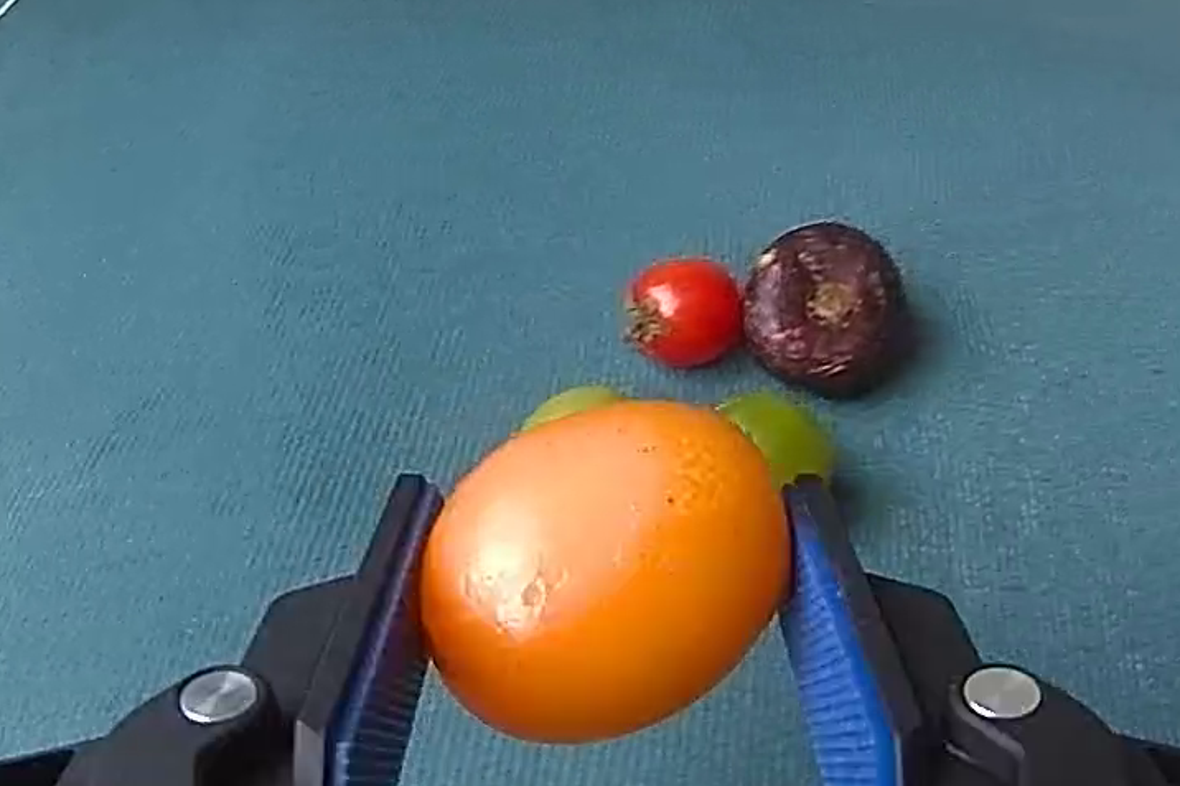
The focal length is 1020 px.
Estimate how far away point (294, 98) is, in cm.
34.1
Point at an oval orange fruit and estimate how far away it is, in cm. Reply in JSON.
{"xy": [608, 566], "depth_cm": 9.9}
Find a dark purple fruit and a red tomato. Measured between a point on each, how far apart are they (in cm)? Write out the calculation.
Dark purple fruit: at (819, 297), depth ≈ 23.6 cm
Red tomato: at (681, 312), depth ≈ 23.9 cm
Difference across the image ≈ 3.3 cm
Depth difference = 23.9 - 23.6 = 0.3 cm
Straight-line distance = sqrt(difference across the image^2 + depth difference^2) = sqrt(3.3^2 + 0.3^2) = 3.3 cm
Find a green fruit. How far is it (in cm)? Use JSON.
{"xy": [791, 432], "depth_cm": 20.4}
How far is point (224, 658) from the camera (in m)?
0.184
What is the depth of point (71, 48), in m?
0.368
